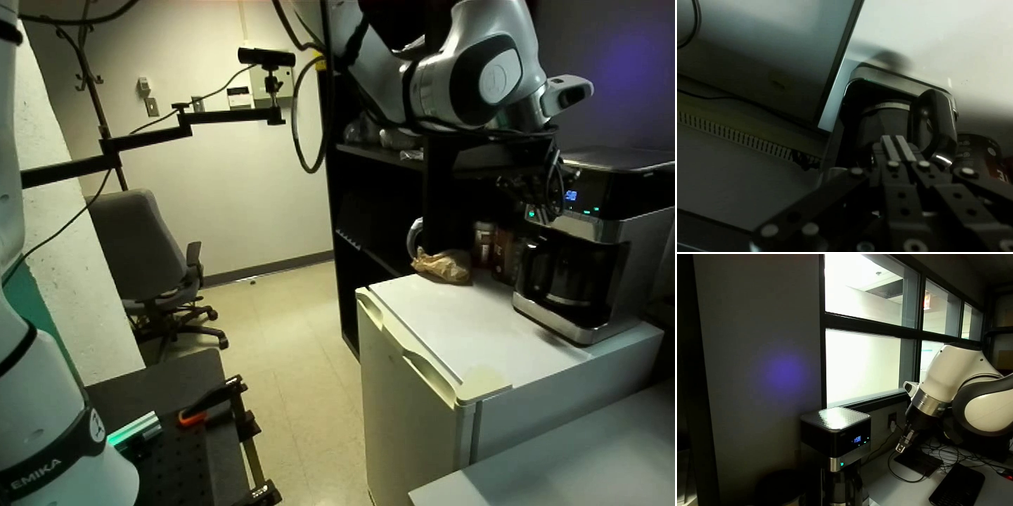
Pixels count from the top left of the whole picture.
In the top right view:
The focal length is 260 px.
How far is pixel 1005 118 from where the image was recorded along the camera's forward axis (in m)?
0.489

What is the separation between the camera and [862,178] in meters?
0.117

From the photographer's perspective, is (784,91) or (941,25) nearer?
(941,25)

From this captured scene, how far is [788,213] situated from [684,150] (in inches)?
26.65

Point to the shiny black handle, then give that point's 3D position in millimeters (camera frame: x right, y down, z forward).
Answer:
[942,117], at (127, -11, 333)

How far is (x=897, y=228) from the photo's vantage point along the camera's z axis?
79 mm

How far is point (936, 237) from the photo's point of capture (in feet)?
0.279

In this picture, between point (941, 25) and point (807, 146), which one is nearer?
point (941, 25)

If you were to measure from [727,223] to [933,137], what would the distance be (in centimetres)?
48.3

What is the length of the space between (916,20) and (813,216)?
0.384 metres

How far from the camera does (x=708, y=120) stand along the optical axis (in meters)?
0.658

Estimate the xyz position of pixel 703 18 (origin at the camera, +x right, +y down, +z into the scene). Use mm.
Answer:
(-340, -259, 624)

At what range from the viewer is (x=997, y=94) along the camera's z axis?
0.458m

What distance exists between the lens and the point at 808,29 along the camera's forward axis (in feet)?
1.935

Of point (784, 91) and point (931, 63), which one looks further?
point (784, 91)

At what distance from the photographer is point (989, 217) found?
8.6cm

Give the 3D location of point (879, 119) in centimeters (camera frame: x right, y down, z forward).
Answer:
(5.5, -1.0, 40.3)

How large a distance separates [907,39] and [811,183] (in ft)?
1.446
